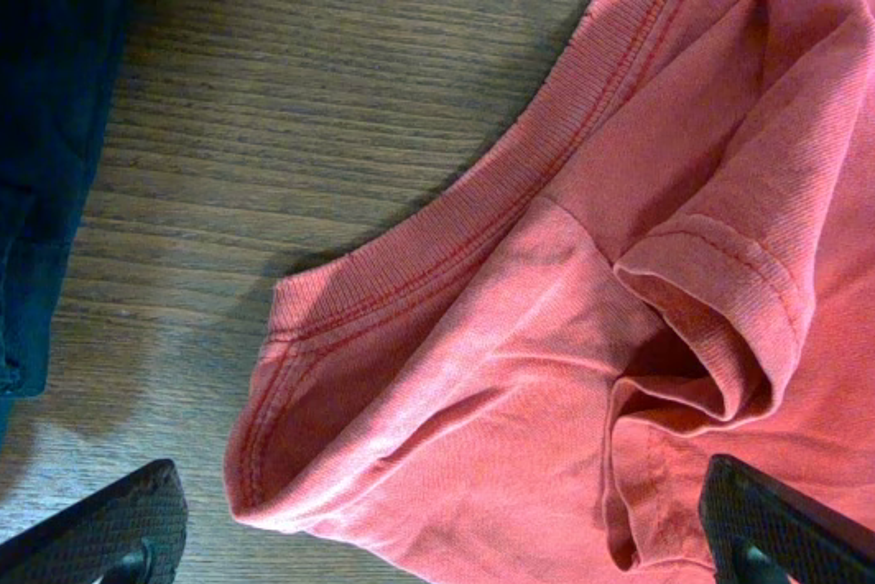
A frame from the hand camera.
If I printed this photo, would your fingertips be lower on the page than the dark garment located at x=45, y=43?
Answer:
yes
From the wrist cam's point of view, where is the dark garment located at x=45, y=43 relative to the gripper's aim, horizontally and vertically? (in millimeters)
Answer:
83 mm left, then 71 mm up
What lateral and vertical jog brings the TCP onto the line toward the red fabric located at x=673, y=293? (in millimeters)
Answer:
57 mm right, then 15 mm up
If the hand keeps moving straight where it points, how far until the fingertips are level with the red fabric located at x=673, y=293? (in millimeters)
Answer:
48 mm
